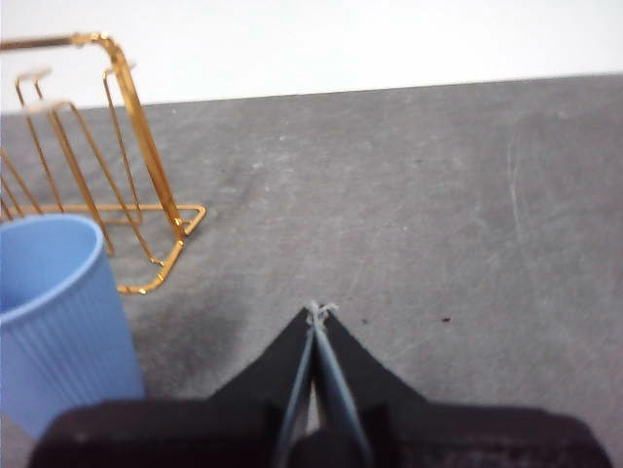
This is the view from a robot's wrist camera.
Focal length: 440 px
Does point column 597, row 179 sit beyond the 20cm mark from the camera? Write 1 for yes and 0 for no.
1
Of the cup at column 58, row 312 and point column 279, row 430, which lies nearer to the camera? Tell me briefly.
Going with point column 279, row 430.
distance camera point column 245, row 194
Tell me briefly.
Looks like 45.5cm.
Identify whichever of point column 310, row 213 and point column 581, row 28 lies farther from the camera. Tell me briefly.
Looks like point column 581, row 28.
